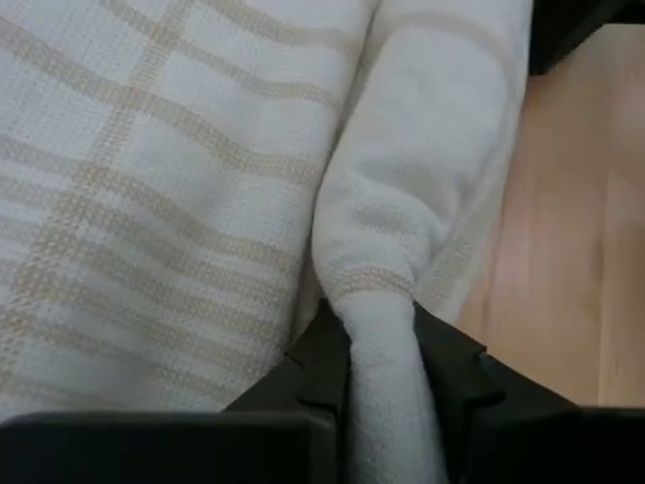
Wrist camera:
[request] In terms of distance from the camera, by what margin does point 641,200 exceed point 77,22? No need to be exact. Say it as you would aloud.
[reply] thirteen centimetres
[request] Where along the depth axis is point 542,375, counting from the camera? No need to be exact. Say it as you would aloud.
[reply] sixteen centimetres
[request] depth check: point 195,293 beyond point 470,386? (yes/no)
[reply] yes
[request] What's the straight distance from point 221,94 over to point 542,375? No need to be exact. Say it as you would aloud.
[reply] fifteen centimetres
[request] Estimate the distance that separates point 470,386 and point 641,200. No need to be exact. Say it as you would aloud.
[reply] twenty-three centimetres
[request] More than 6 centimetres between the camera and point 266,274? (yes/no)
[reply] yes
